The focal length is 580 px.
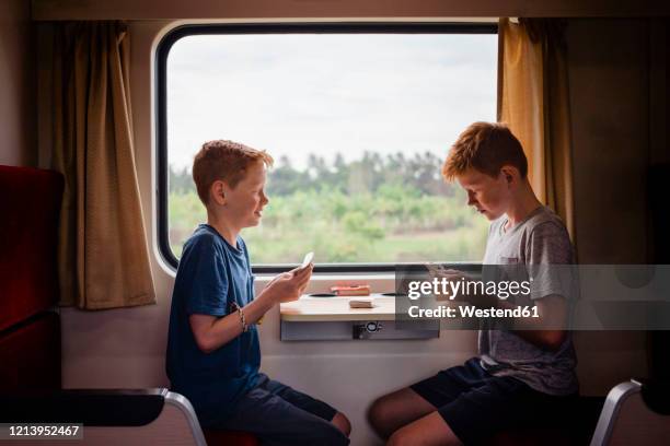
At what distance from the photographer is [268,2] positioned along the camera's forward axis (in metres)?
3.07

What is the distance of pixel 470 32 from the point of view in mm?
3299

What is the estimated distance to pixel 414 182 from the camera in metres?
4.12

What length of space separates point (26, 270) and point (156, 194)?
2.79 feet

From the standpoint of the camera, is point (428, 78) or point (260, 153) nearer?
point (260, 153)

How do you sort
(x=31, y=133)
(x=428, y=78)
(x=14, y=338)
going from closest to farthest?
(x=14, y=338) → (x=31, y=133) → (x=428, y=78)

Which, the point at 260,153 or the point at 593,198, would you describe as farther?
the point at 593,198

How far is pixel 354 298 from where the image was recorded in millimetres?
2941

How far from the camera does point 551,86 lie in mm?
3104

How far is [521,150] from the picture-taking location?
8.39 feet

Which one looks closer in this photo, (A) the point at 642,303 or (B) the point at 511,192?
(B) the point at 511,192

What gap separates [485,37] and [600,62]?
64 centimetres

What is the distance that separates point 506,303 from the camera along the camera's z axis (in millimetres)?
2396

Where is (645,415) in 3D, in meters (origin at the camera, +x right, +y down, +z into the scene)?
(1.02, 0.64, 1.92)

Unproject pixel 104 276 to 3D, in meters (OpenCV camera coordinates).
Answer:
(-1.20, 0.28, 3.03)

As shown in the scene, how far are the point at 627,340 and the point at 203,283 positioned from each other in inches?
94.4

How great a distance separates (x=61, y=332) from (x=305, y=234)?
63.8 inches

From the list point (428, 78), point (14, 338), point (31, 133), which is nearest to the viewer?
point (14, 338)

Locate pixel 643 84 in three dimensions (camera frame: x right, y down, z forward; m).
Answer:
(1.70, -0.76, 3.21)

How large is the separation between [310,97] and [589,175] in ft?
5.67

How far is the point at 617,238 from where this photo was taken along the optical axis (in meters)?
3.23

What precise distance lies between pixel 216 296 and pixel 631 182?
2.39m

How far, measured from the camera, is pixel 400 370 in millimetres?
3189
